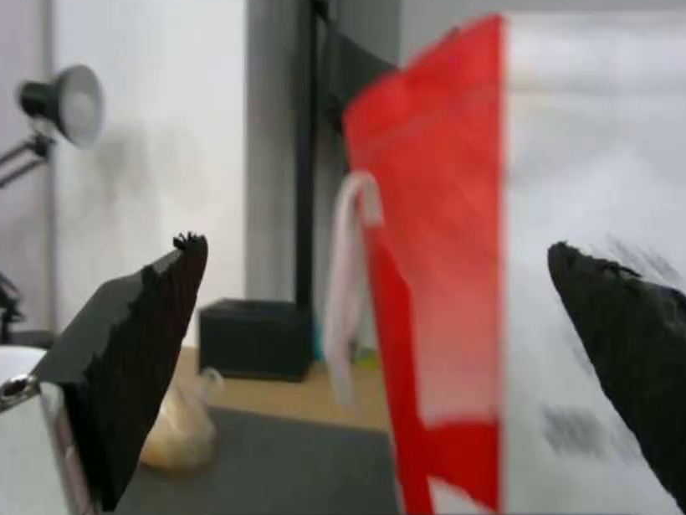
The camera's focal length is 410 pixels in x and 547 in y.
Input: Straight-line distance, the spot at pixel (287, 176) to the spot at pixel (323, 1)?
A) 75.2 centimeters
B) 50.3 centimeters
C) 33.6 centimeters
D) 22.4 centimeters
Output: C
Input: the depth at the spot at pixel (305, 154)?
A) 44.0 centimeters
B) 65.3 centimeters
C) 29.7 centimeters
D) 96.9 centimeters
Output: D
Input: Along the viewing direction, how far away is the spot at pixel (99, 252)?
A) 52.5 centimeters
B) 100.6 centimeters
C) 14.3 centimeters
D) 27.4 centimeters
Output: B
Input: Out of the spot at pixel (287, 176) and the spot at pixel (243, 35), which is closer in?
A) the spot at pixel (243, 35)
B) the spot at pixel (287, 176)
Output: A
